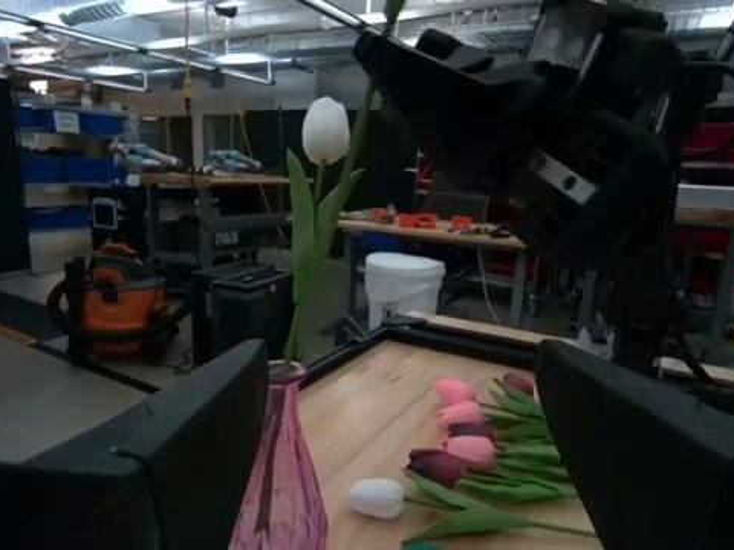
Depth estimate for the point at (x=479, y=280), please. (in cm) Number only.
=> 335.5
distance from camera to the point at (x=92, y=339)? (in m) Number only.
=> 2.678
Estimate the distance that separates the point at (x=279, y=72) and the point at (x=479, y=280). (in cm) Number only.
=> 337.3
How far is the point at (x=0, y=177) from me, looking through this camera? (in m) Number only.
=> 4.326
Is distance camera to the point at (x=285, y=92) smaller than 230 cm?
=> no
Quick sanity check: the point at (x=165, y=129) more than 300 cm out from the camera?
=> yes
